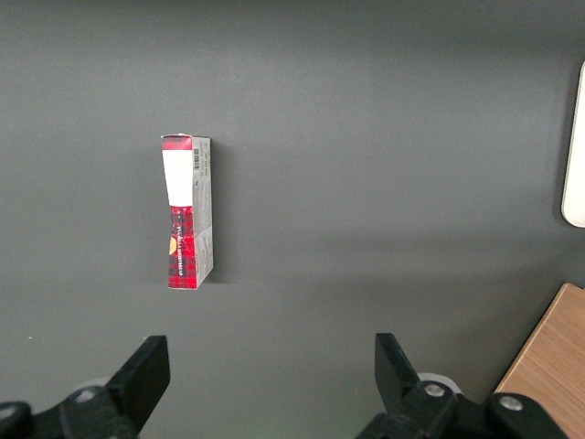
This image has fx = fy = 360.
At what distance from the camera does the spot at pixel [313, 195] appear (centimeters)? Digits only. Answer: 54.2
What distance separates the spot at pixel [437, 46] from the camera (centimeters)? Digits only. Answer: 49.3
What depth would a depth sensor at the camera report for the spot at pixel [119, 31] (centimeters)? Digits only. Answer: 49.0
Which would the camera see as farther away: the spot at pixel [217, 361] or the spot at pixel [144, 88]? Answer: spot at pixel [217, 361]
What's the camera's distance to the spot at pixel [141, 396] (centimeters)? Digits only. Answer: 11.5
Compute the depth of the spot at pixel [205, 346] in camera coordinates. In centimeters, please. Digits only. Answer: 59.9
